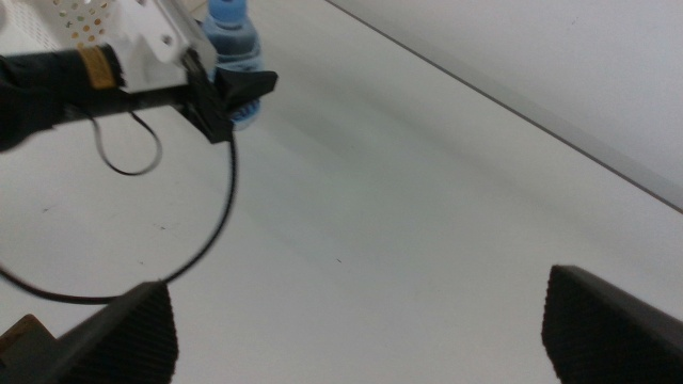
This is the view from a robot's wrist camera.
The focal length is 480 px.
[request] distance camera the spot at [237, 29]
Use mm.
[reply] 409 mm
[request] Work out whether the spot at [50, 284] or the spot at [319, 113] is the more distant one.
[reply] the spot at [319, 113]
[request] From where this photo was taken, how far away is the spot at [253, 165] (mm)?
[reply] 554 mm
